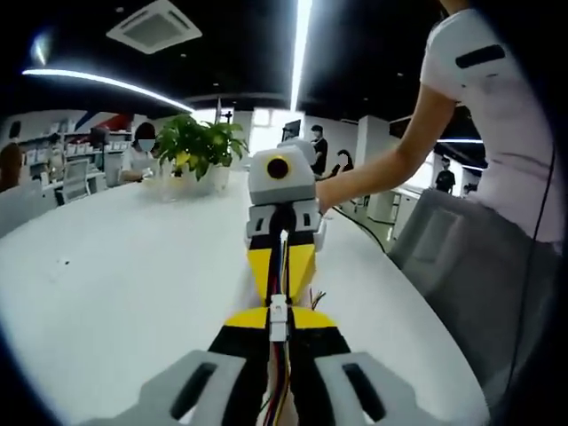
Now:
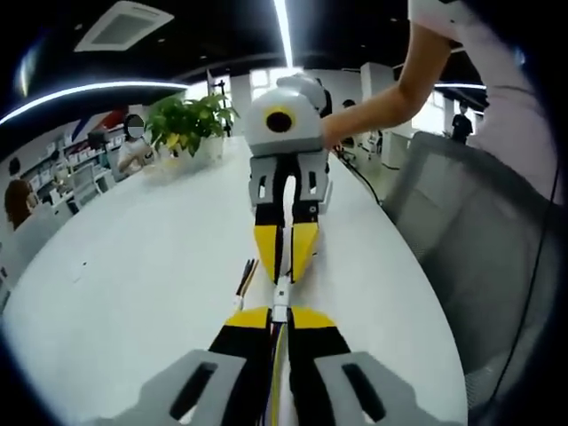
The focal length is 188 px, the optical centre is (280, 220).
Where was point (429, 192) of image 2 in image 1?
[433, 242]
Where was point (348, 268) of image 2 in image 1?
[370, 308]
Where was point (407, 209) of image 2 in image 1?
[411, 257]
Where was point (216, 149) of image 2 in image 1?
[221, 179]
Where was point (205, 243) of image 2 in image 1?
[220, 274]
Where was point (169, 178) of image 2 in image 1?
[168, 197]
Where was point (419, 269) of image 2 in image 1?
[427, 308]
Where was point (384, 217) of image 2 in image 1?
[391, 265]
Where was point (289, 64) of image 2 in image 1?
[292, 108]
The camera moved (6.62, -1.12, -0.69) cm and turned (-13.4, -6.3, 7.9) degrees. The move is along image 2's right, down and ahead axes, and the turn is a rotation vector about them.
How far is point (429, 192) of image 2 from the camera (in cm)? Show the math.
Same point in image 1: (433, 242)
Lens distortion: too large to triangulate
Depth ≈ 24.0 cm
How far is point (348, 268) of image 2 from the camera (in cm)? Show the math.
Same point in image 1: (370, 308)
Lens distortion: too large to triangulate
Depth ≈ 21.1 cm
